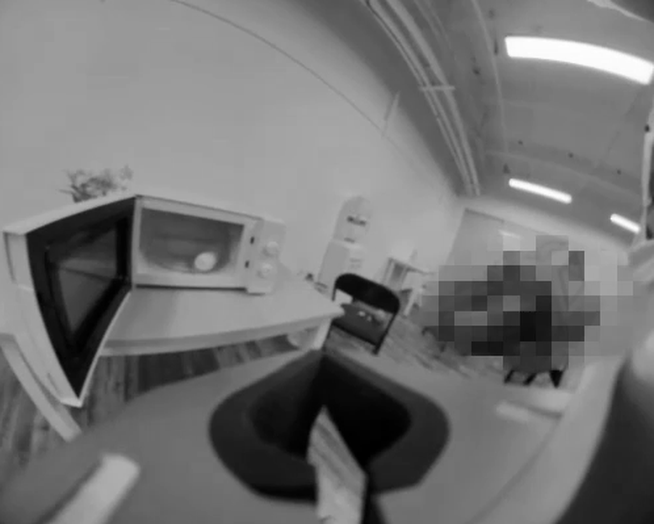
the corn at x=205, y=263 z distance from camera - 508 mm
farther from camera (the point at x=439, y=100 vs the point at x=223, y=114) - the point at x=439, y=100
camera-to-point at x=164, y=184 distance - 880 mm
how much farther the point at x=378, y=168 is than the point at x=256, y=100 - 1061 mm
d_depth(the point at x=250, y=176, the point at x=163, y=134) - 442 mm
